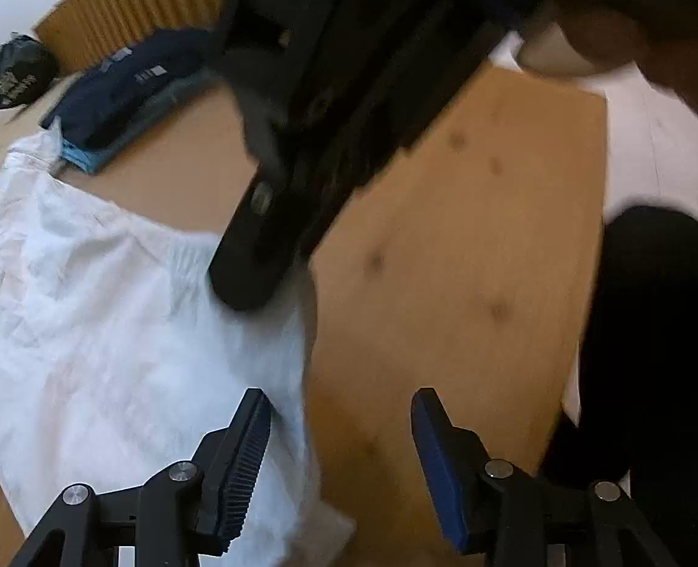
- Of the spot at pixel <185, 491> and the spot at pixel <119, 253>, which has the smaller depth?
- The spot at pixel <185, 491>
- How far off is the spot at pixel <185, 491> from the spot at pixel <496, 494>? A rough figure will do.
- About 67 millimetres
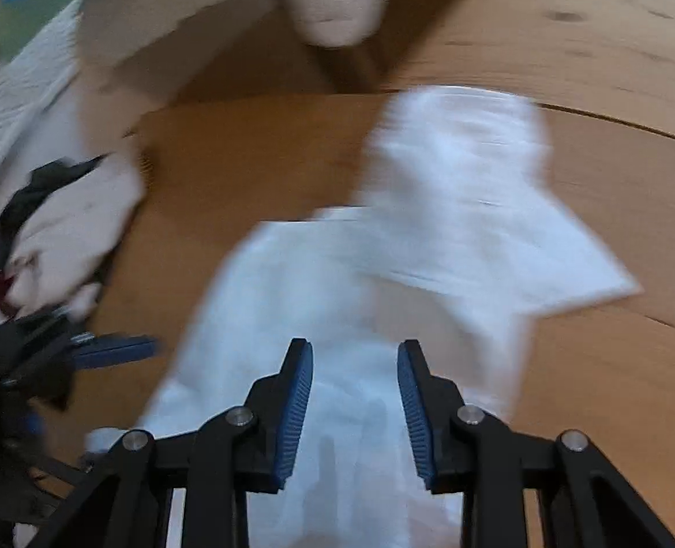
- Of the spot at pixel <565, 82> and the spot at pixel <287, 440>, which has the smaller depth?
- The spot at pixel <287, 440>
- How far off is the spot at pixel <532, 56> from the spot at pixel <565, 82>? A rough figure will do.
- About 50 millimetres
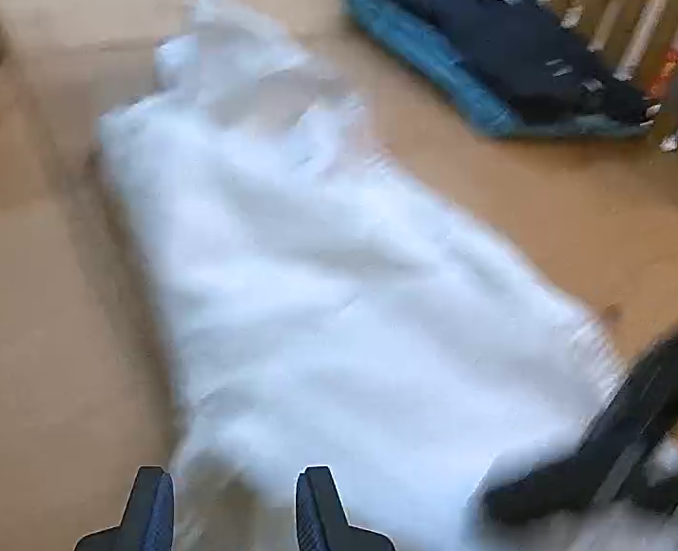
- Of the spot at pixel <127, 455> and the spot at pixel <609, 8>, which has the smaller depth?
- The spot at pixel <127, 455>
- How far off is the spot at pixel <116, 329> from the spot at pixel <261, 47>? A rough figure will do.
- About 200 millimetres
